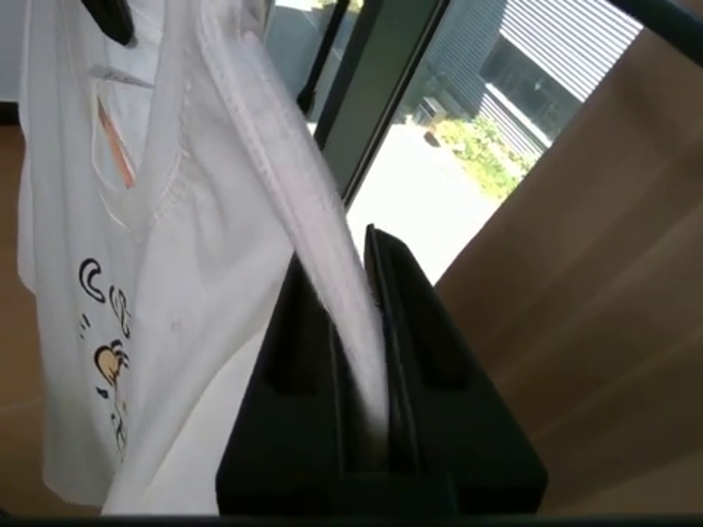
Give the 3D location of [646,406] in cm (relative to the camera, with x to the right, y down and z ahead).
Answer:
(35.8, 17.4, 60.1)

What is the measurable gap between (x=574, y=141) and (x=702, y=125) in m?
0.135

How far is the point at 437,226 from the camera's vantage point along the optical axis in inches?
47.25

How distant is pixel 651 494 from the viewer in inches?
23.19

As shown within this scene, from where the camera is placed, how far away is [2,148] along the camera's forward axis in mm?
1489

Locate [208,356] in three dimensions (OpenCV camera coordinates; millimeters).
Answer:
(-46, 30, 148)

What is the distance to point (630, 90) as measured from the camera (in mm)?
564

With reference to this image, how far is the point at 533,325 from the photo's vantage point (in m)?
0.712

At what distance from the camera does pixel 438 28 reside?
1.085 metres

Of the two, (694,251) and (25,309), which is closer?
(694,251)

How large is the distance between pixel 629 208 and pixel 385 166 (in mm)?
810

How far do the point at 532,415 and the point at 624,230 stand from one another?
32.8 centimetres

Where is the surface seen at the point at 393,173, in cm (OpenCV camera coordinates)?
(11.2, -24.7, 131.6)

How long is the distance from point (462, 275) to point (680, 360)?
32.1 centimetres

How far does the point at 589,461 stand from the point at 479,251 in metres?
0.329

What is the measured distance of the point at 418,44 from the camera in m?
1.146

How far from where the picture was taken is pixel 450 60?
1059mm

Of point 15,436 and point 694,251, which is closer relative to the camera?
point 694,251

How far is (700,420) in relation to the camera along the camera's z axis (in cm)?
54.6

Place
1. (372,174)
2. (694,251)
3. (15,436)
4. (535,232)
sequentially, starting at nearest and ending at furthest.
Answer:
(694,251)
(535,232)
(15,436)
(372,174)

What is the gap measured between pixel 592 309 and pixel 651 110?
0.801ft

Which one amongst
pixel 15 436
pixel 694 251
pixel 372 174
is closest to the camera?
pixel 694 251
